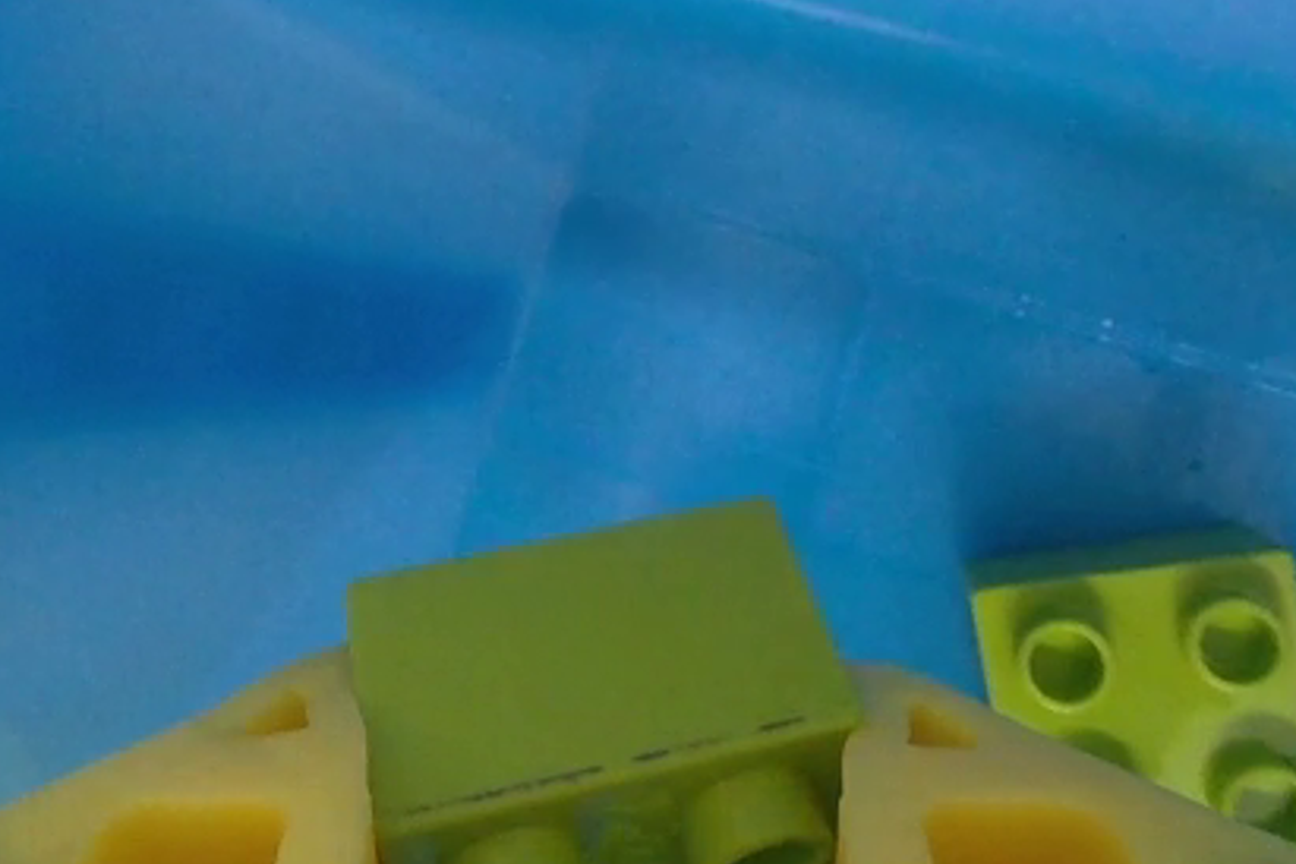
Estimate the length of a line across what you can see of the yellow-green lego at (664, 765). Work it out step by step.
Actual size ≈ 2.8 cm
Opposite edges: (377, 822), (850, 729)
Apparent size = √((850 − 377)² + (822 − 729)²) = 482 px
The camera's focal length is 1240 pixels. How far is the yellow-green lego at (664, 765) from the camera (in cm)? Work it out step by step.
Depth = focal length × actual size ÷ apparent size = 1240 × 2.8 ÷ 482 = 7.2 cm
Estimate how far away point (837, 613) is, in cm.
14.9
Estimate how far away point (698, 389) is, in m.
0.154
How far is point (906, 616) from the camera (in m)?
0.147
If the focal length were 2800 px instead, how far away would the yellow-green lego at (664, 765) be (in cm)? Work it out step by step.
Depth = focal length × actual size ÷ apparent size = 2800 × 2.8 ÷ 482 = 16.3 cm
